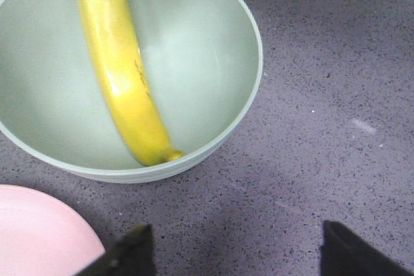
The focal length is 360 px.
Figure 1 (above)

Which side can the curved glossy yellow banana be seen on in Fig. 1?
left
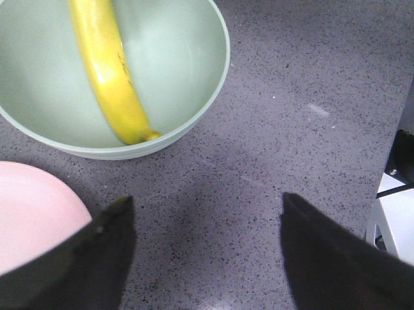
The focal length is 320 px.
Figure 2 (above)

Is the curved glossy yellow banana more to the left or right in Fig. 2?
left
